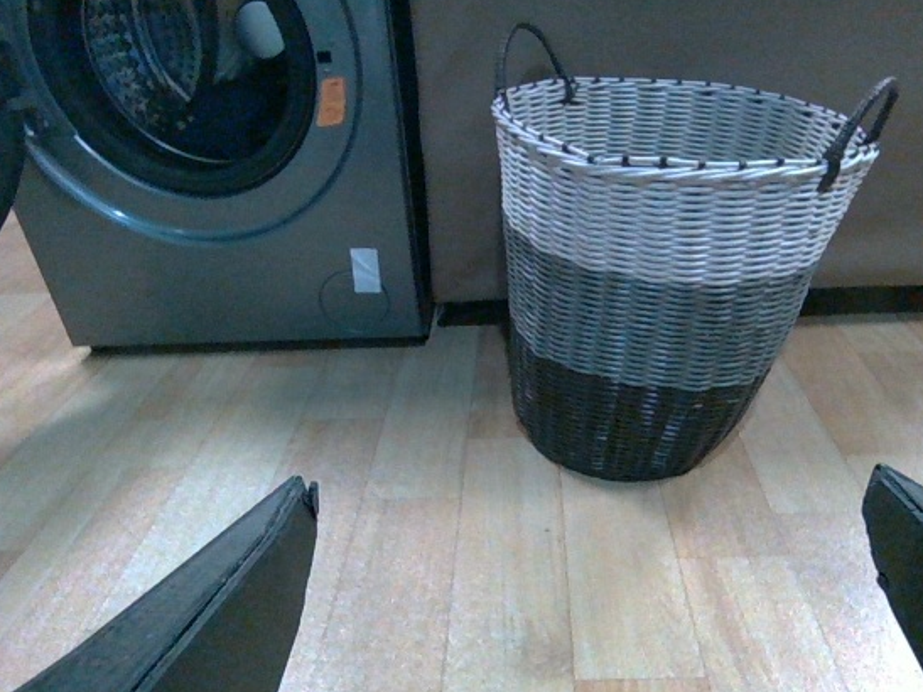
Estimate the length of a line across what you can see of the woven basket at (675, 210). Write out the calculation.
True size ≈ 52.6 cm
Edges: (637, 477), (697, 83)
Size in pixels = sqrt((697 - 637)^2 + (477 - 83)^2) = 399 px
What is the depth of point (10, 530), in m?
0.787
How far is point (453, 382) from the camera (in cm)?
104.6
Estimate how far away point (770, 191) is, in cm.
63.0
